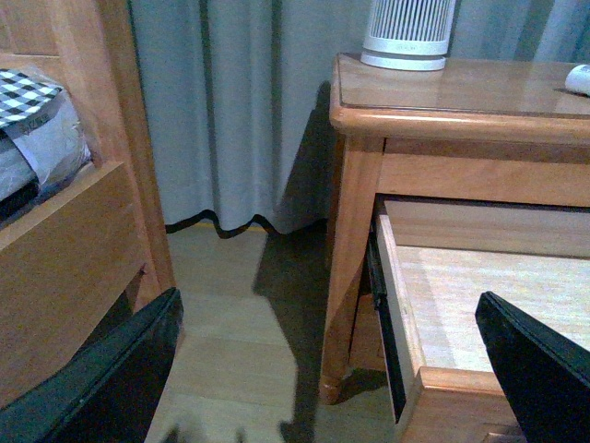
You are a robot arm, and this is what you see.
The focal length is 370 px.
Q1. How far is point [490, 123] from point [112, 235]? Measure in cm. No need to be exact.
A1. 43

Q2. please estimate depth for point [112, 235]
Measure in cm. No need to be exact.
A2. 45

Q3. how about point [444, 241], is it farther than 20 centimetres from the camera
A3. Yes.

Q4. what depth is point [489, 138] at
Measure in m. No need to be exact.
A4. 0.33

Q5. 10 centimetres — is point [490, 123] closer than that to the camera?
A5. No.

